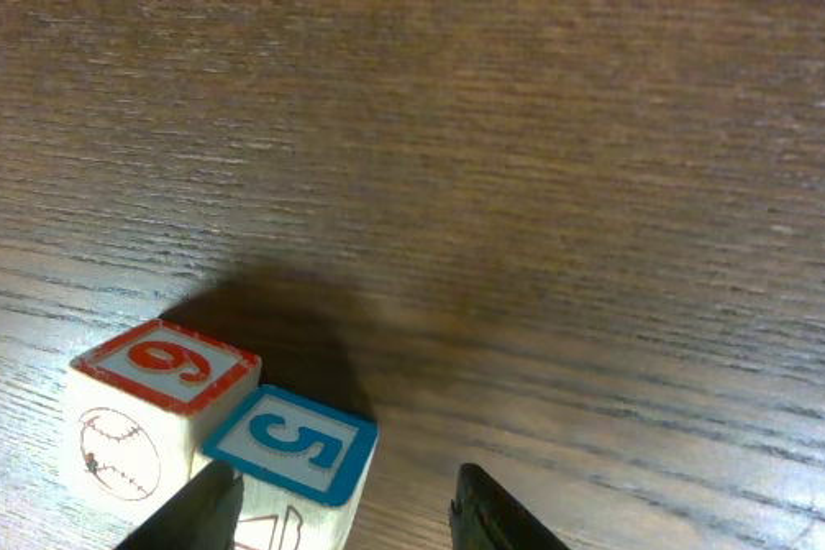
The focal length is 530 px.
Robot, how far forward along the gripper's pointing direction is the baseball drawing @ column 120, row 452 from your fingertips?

9 mm

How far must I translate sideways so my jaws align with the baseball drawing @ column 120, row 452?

left: 43 mm

